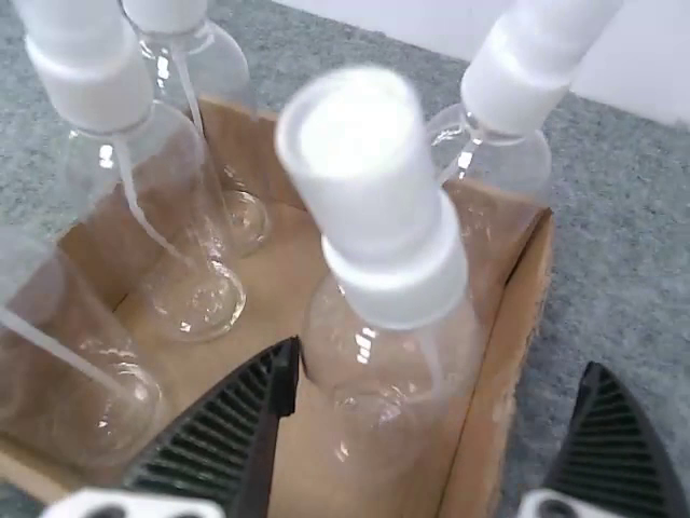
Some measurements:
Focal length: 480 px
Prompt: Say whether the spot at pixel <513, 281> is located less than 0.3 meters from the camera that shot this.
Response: Yes

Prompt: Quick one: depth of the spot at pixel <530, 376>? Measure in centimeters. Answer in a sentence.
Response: From the lens, the spot at pixel <530, 376> is about 20.2 centimeters away.

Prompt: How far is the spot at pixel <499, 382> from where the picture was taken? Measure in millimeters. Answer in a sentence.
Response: In this image, the depth of the spot at pixel <499, 382> is roughly 159 millimeters.

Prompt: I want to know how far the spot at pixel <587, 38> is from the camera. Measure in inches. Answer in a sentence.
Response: The distance between the lens and the spot at pixel <587, 38> is 4.0 inches.

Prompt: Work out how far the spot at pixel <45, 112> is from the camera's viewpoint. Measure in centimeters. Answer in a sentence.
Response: The spot at pixel <45, 112> appears at a camera distance of 27.6 centimeters.

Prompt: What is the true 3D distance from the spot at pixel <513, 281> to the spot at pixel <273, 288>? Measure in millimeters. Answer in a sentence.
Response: The segment joining the spot at pixel <513, 281> and the spot at pixel <273, 288> has a length of 105 millimeters.

